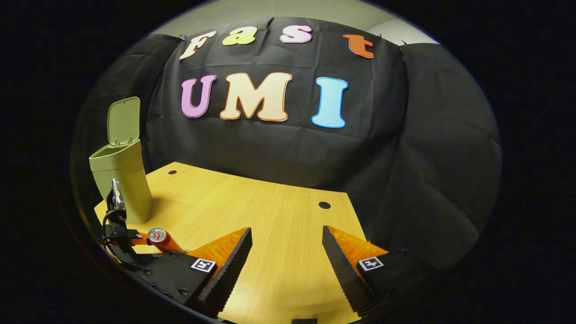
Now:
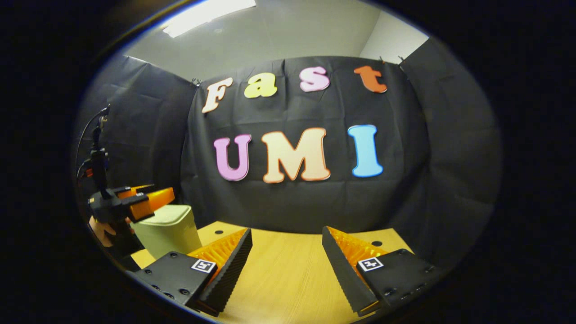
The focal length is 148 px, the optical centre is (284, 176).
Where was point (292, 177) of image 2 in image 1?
[248, 115]
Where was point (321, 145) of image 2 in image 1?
[284, 88]
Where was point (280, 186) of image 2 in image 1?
[235, 123]
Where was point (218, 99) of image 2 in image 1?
[196, 47]
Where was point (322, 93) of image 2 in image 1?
[300, 45]
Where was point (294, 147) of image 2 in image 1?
[256, 87]
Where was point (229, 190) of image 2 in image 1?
[188, 127]
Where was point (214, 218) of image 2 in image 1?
[172, 159]
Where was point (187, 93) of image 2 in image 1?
[171, 46]
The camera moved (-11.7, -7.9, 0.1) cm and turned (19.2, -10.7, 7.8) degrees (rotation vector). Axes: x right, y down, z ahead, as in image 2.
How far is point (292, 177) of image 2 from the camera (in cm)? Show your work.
Same point in image 1: (248, 115)
Lens distortion: too large to triangulate
Depth by eye: about 76.5 cm
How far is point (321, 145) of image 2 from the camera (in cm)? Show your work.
Same point in image 1: (284, 88)
Lens distortion: too large to triangulate
Depth by eye: about 72.0 cm
